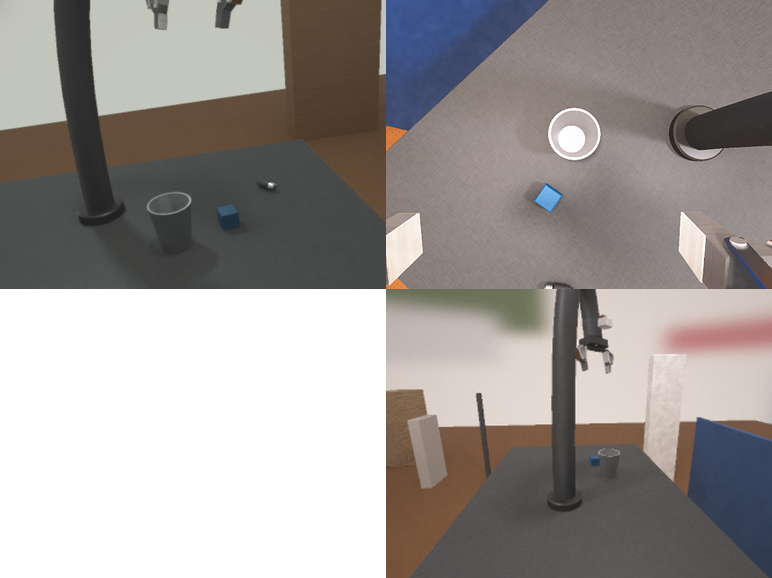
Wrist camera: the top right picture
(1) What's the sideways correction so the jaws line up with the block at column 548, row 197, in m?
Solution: 0.029 m to the left
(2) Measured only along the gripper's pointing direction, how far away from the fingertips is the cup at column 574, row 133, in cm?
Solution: 33.1 cm
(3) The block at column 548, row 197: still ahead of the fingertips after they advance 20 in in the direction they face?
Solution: No
